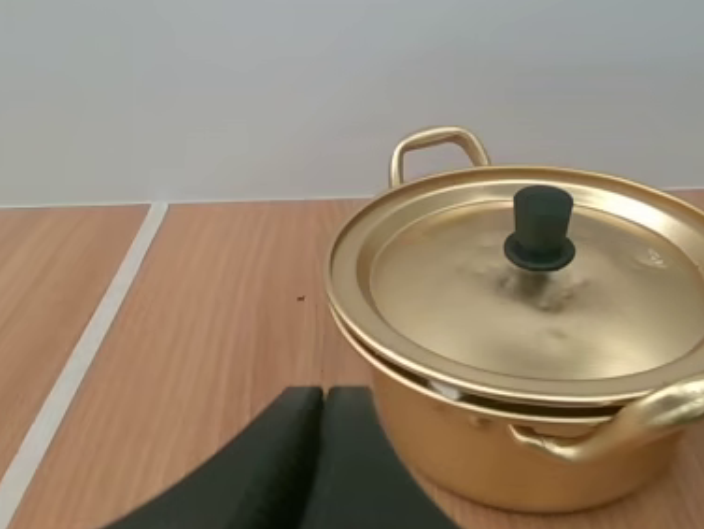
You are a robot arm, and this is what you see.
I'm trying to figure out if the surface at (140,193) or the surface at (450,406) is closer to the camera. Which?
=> the surface at (450,406)
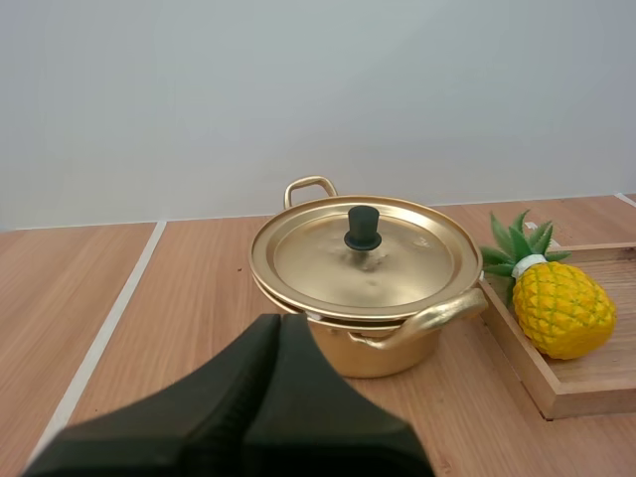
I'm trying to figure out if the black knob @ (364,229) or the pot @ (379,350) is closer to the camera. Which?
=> the pot
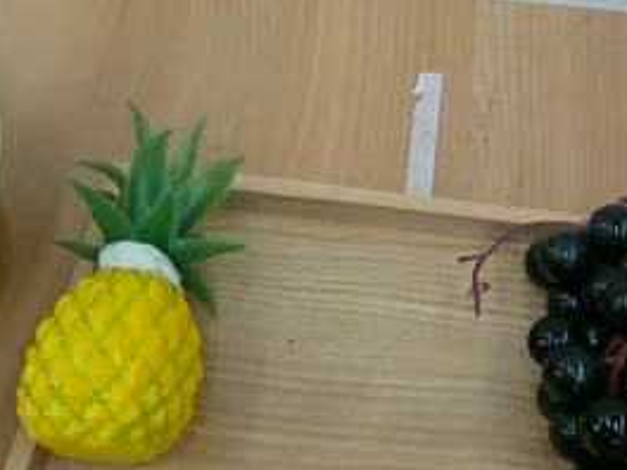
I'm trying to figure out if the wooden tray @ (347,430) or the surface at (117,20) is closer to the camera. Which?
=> the wooden tray @ (347,430)
